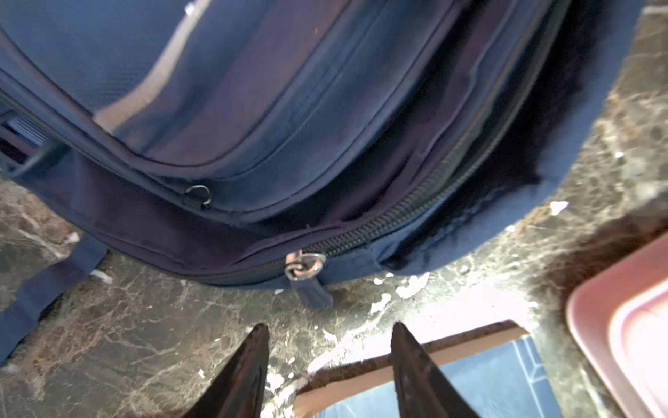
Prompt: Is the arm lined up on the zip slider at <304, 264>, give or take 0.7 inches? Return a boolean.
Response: False

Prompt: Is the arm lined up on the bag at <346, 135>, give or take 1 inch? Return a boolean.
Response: False

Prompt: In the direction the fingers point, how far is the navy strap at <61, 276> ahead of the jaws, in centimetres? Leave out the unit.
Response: 5.9

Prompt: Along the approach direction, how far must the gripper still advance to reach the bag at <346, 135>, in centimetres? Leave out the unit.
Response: 3.7

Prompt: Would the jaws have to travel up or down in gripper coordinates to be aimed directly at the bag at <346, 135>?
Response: up

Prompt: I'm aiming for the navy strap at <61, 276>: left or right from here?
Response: left

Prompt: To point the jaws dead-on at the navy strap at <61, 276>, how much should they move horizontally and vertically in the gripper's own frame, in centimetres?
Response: 17.5 to the left, then 2.3 down

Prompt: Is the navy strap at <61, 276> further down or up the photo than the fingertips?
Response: Up

